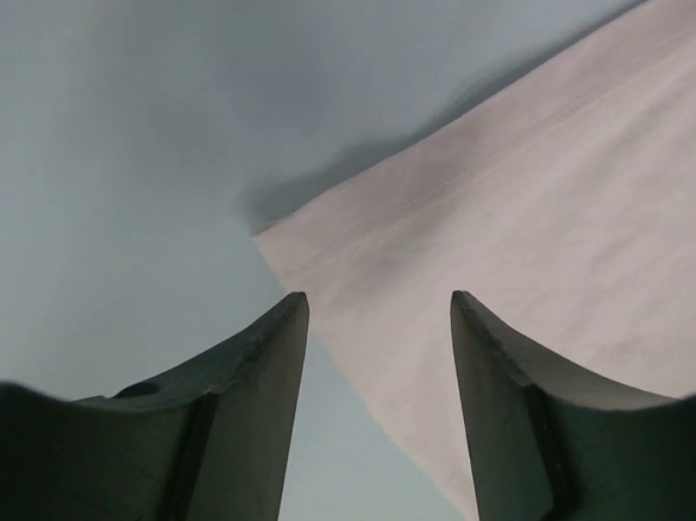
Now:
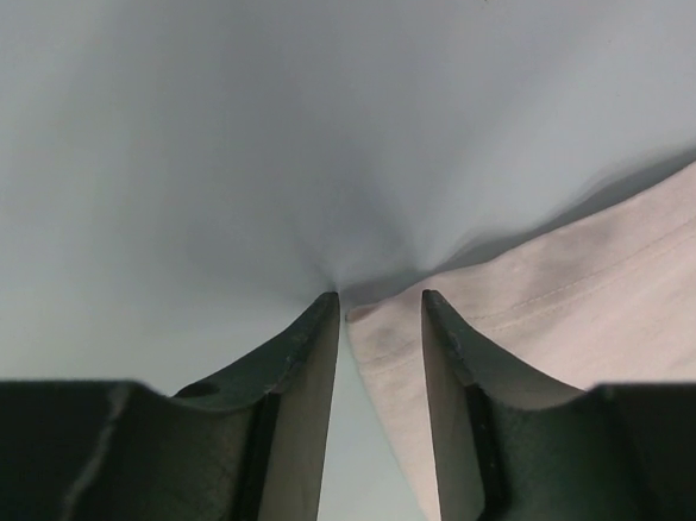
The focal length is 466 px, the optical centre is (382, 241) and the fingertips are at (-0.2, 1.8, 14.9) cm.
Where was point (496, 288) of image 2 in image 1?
[384, 192]
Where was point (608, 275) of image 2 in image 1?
[483, 168]
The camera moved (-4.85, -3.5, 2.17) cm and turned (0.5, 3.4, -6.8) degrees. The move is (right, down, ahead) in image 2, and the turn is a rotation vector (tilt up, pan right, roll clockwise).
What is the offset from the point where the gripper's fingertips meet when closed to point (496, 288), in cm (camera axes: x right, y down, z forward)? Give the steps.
Match in image 1: (384, 192)
Lens distortion: small
Corrected for the turn = (384, 192) rotated by (-0.5, -3.4, 6.8) degrees = (362, 195)
Parallax in x = 362 - 496 = -134 px
Pixels from centre = 362 - 382 = -20 px
Depth = (focal length · move right - pixels from centre · move ahead) / parallax = (466 · (-4.85) - (-20) · 2.17) / (-134) = (-2260.1 - (-43.4)) / (-134) = -2216.7 / (-134) = 16.5 cm
Right of the camera = (x - centre x) · depth / focal length = (496 - 382) · 16.5 / 466 = 4.0 cm
Down from the camera = (y - centre y) · depth / focal length = (288 - 241) · 16.5 / 466 = 1.7 cm
From the fingertips = (right, down, depth) - fingertips = (4.0, 1.7, 16.5) - (-0.2, 1.8, 14.9) = (4.2, -0.1, 1.6) cm
Between the fingers? maybe
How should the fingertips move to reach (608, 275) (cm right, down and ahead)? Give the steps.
Match in image 1: (483, 168)
Lens distortion: small
Corrected for the turn = (483, 168) rotated by (-0.5, -3.4, 6.8) degrees = (462, 184)
Parallax in x = 462 - 608 = -146 px
Pixels from centre = 462 - 382 = 80 px
Depth = (focal length · move right - pixels from centre · move ahead) / parallax = (466 · (-4.85) - 80 · 2.17) / (-146) = (-2260.1 - 173.6) / (-146) = -2433.7 / (-146) = 16.7 cm
Right of the camera = (x - centre x) · depth / focal length = (608 - 382) · 16.7 / 466 = 8.1 cm
Down from the camera = (y - centre y) · depth / focal length = (275 - 241) · 16.7 / 466 = 1.2 cm
From the fingertips = (right, down, depth) - fingertips = (8.1, 1.2, 16.7) - (-0.2, 1.8, 14.9) = (8.3, -0.6, 1.8) cm
Between the fingers? no
